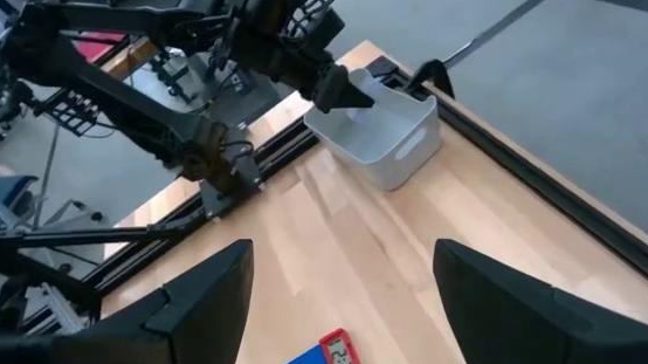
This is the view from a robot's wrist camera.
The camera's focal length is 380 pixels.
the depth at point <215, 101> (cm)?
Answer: 243.4 cm.
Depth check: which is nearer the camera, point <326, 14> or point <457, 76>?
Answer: Point <326, 14>.
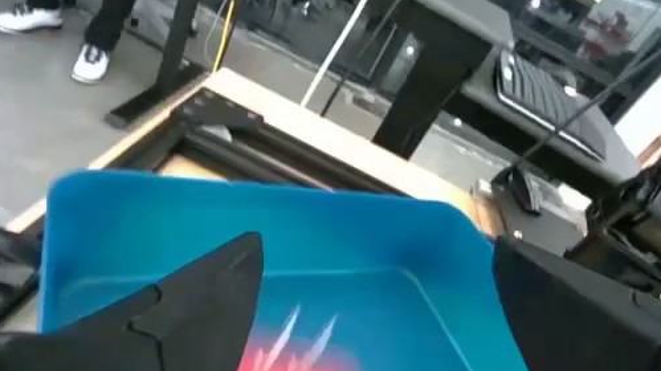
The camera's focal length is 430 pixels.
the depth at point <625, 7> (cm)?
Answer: 275.8 cm.
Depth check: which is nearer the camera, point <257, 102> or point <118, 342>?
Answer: Point <118, 342>.
